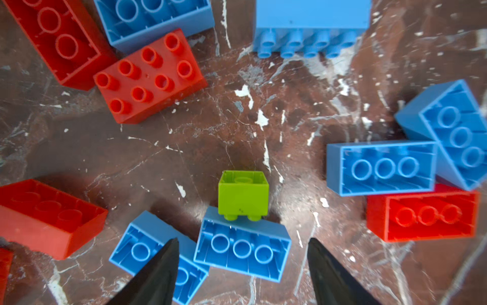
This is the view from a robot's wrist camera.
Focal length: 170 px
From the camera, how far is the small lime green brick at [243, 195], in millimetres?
Roughly 108 millimetres

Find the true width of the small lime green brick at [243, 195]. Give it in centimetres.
Roughly 3.2 centimetres

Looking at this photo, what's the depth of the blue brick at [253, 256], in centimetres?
Roughly 12.9 centimetres

